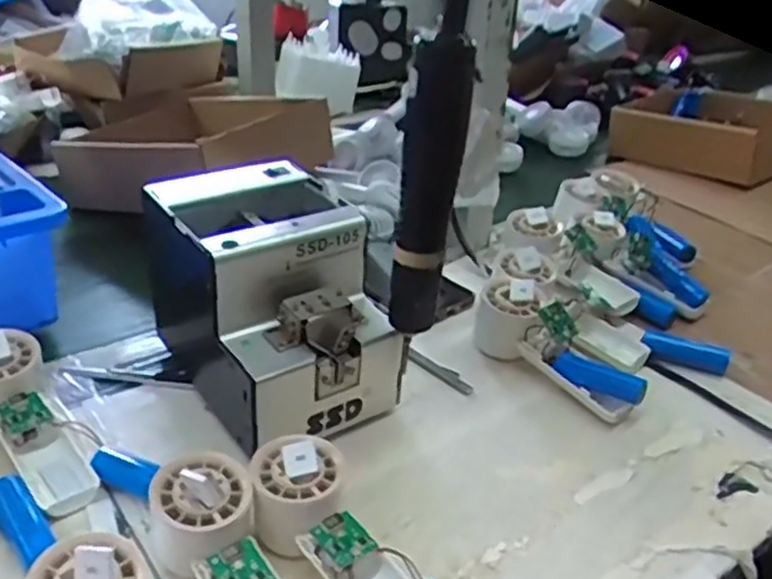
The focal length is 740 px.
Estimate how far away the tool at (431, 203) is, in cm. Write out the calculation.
Opposite edges: (448, 38), (407, 333)
Actual size across the view ≈ 19.1 cm
Apparent size = √((448 - 407)² + (333 - 38)²) = 298 px
Distance = focal length × actual size / apparent size = 740 × 19.1 / 298 = 47.4 cm
